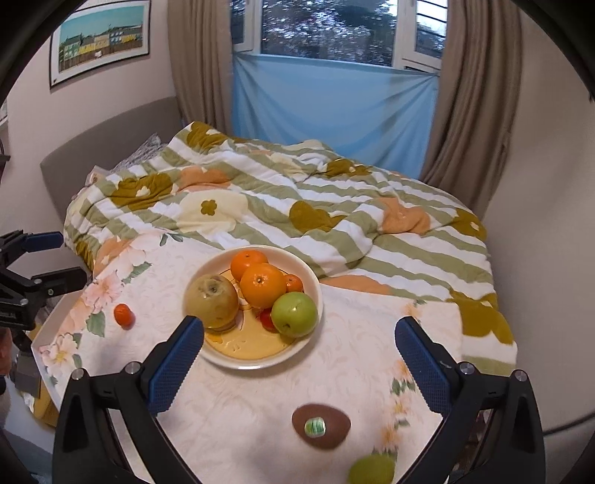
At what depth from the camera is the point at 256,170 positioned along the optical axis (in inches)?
36.06

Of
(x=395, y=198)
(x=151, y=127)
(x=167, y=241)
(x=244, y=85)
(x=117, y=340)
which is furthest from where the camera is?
(x=244, y=85)

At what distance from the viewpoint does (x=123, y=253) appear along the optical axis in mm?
388

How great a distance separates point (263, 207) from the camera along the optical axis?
0.774m

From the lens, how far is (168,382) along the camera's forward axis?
66mm

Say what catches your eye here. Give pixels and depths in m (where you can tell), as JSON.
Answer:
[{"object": "kiwi", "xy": [321, 425], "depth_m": 0.181}, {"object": "small tangerine", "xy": [124, 315], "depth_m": 0.268}, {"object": "cream bowl", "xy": [314, 283], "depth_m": 0.319}, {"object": "small green fruit", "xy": [372, 469]}]

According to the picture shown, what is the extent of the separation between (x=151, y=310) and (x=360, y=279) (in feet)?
1.563

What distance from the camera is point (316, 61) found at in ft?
3.318

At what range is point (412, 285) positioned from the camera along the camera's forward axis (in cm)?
54.4

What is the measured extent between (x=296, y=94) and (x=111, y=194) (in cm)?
121.3

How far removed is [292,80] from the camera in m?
1.140

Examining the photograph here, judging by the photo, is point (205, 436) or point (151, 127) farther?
point (151, 127)

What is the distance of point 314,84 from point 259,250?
1.298 metres

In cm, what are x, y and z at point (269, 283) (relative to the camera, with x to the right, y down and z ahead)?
(-3.4, 3.5, 27.3)

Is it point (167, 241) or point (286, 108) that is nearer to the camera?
point (167, 241)

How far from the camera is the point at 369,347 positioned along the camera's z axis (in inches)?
11.24

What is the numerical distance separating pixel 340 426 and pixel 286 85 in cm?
161.1

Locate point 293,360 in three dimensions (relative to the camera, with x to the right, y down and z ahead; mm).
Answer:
(-6, 137, 273)
